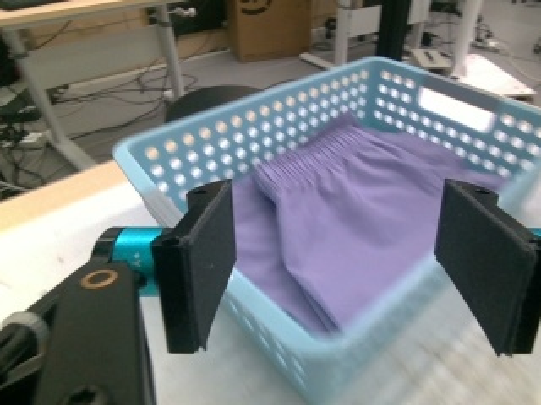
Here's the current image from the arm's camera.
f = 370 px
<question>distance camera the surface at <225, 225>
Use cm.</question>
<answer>Depth: 9.8 centimetres.</answer>
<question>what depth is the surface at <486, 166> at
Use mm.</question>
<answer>333 millimetres or so.</answer>
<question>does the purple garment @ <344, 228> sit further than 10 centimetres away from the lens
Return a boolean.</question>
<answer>True</answer>
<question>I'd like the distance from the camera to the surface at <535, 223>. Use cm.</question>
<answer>Its depth is about 30.4 centimetres.</answer>
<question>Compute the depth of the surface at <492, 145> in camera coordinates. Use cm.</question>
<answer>It's roughly 32.3 centimetres from the lens.</answer>
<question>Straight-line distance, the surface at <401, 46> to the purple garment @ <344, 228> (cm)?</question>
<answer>Looks like 131.6 centimetres.</answer>
